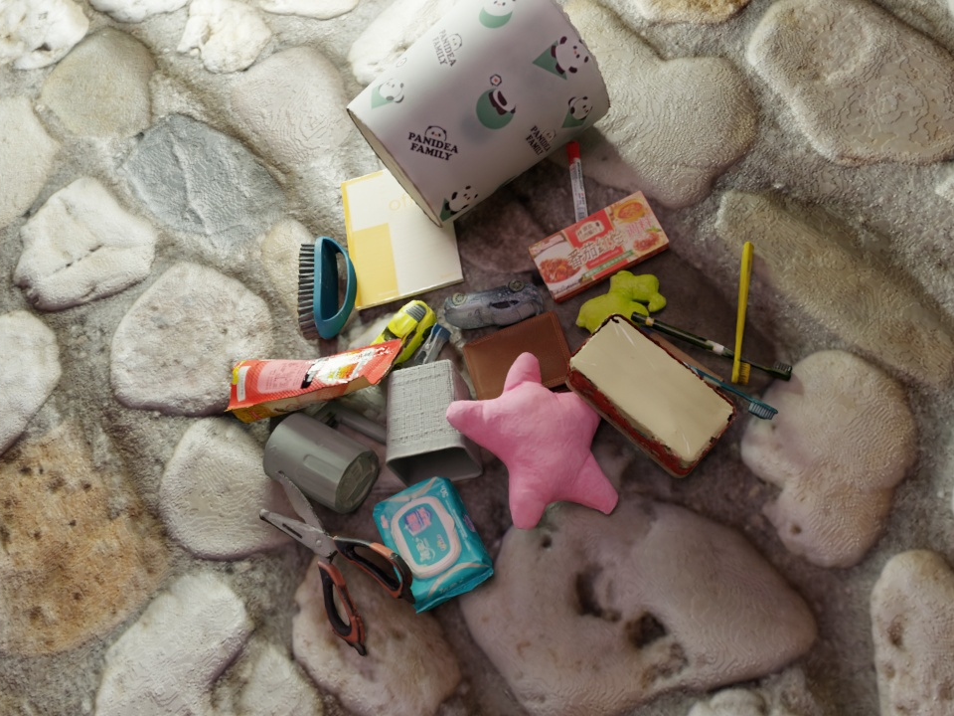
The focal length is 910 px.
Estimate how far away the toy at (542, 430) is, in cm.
97.5
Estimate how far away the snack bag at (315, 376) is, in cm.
106.1
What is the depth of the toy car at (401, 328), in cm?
110.8
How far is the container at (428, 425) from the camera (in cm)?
101.9
